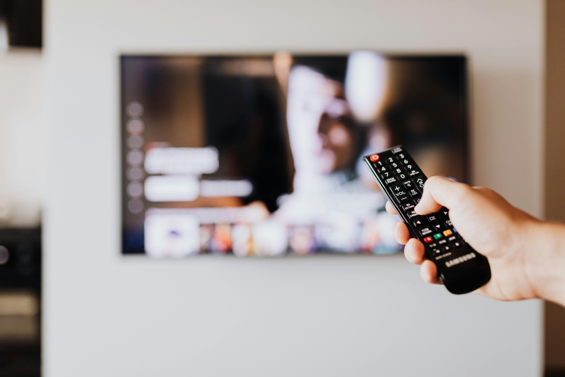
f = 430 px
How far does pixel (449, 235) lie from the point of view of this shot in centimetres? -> About 37.3 cm
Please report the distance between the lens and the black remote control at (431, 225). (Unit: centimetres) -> About 37.6 cm
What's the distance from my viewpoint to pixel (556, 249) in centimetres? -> About 34.9 cm
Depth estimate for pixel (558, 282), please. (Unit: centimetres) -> About 35.5 cm
